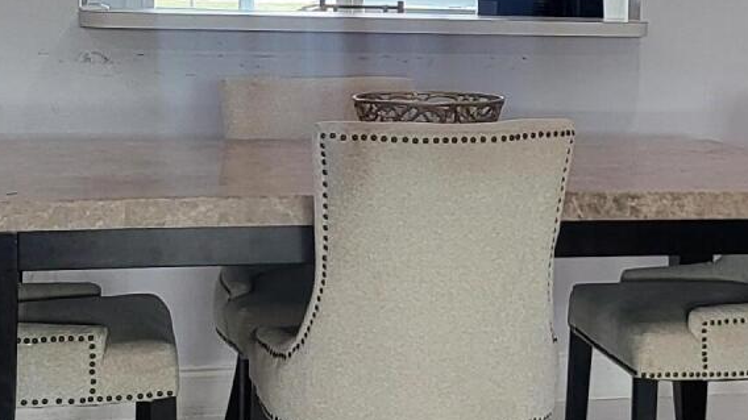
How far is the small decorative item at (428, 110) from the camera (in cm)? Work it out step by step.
Edges: (352, 107), (503, 107)
True size ≈ 31.7 cm
Size in pixels = 503 − 352 = 151 px
Focal length ≈ 1830 px
Distance = focal length × true size / size in pixels = 1830 × 31.7 / 151 = 384.2 cm
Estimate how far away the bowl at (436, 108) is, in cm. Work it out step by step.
Edges: (353, 107), (503, 107)
True size ≈ 31.7 cm
Size in pixels = 503 − 353 = 150 px
Distance = focal length × true size / size in pixels = 1830 × 31.7 / 150 = 386.7 cm
